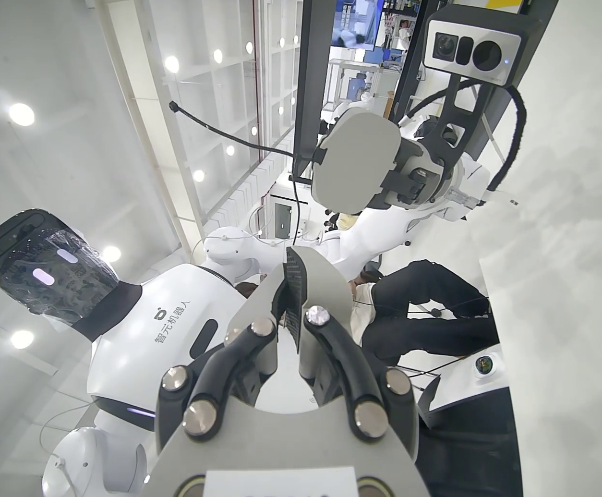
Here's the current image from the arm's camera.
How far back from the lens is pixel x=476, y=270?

112.4 cm

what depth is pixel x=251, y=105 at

376.5 cm

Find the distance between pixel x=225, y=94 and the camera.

323.3 cm

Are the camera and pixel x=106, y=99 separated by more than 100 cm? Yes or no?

Yes

